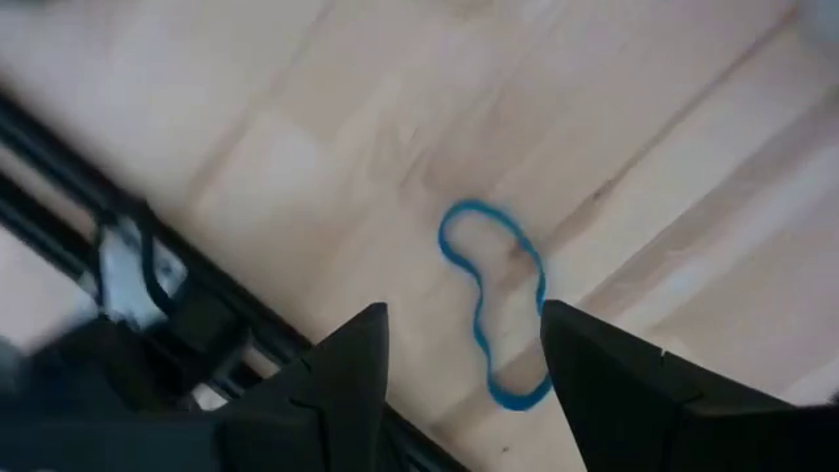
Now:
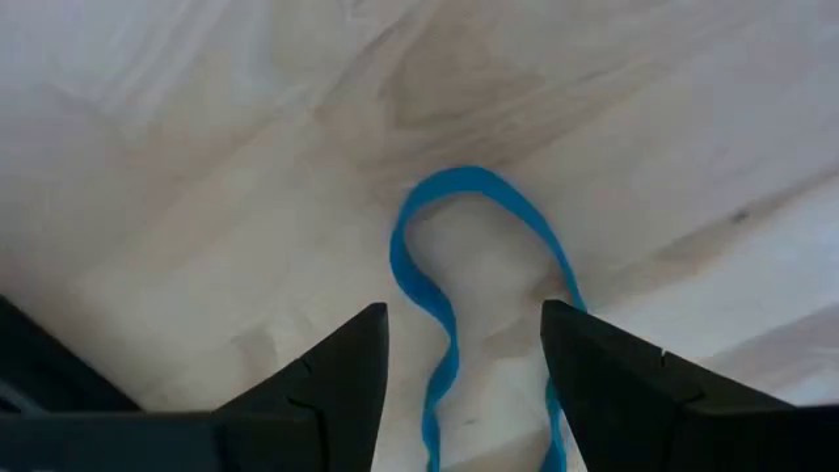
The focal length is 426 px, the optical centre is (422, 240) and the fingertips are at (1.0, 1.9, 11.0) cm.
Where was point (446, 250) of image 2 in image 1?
[466, 238]
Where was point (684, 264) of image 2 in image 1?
[579, 224]
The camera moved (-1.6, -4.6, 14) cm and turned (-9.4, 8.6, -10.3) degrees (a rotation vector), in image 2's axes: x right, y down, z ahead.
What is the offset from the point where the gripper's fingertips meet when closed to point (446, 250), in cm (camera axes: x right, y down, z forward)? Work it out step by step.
Same point in image 1: (466, 238)
Lens distortion: small
With the camera's turn undone = (466, 238) rotated by (9.4, -8.6, 10.3) degrees = (408, 170)
Disparity in y = 170 - 250 = -80 px
Pixels from centre = 170 - 240 = -70 px
Depth = (focal length * move down - pixels from centre * move ahead) / disparity = (426 * (-4.6) - (-70) * 14) / (-80) = (-1959.6 - (-980)) / (-80) = -979.6 / (-80) = 12.2 cm
Right of the camera = (x - centre x) * depth / focal length = (446 - 422) * 12.2 / 426 = 0.7 cm
Down from the camera = (y - centre y) * depth / focal length = (250 - 240) * 12.2 / 426 = 0.3 cm
From the fingertips = (right, down, depth) - fingertips = (0.7, 0.3, 12.2) - (1.0, 1.9, 11.0) = (-0.3, -1.6, 1.2) cm
Is that point where the fingertips would close? no
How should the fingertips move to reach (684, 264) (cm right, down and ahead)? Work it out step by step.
Same point in image 1: (579, 224)
Lens distortion: small
With the camera's turn undone = (579, 224) rotated by (9.4, -8.6, 10.3) degrees = (518, 178)
Disparity in x = 518 - 684 = -166 px
Pixels from centre = 518 - 422 = 96 px
Depth = (focal length * move right - pixels from centre * move ahead) / disparity = (426 * (-1.6) - 96 * 14) / (-166) = (-681.6 - 1344) / (-166) = -2025.6 / (-166) = 12.2 cm
Right of the camera = (x - centre x) * depth / focal length = (684 - 422) * 12.2 / 426 = 7.5 cm
Down from the camera = (y - centre y) * depth / focal length = (264 - 240) * 12.2 / 426 = 0.7 cm
From the fingertips = (right, down, depth) - fingertips = (7.5, 0.7, 12.2) - (1.0, 1.9, 11.0) = (6.5, -1.2, 1.2) cm
Is that point where the fingertips would close? no
